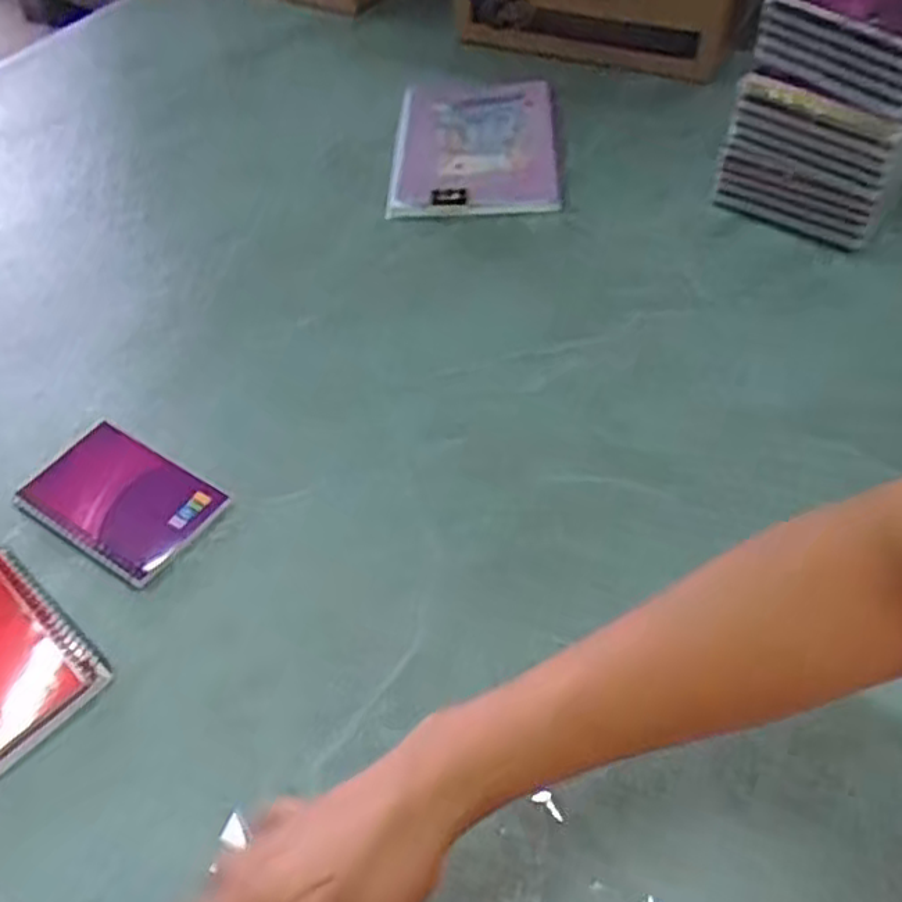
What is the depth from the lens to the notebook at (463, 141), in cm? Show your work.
Edges: (393, 150), (557, 150)
Physical size across the view ≈ 15.3 cm
Size in pixels = 557 - 393 = 164 px
Focal length ≈ 850 px
Depth = focal length × physical size / size in pixels = 850 × 15.3 / 164 = 79.3 cm
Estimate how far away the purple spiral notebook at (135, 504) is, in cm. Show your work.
Edges: (56, 457), (187, 547)
Physical size across the view ≈ 10.6 cm
Size in pixels = √((187 - 56)² + (547 - 457)²) = 159 px
Depth = focal length × physical size / size in pixels = 850 × 10.6 / 159 = 56.7 cm
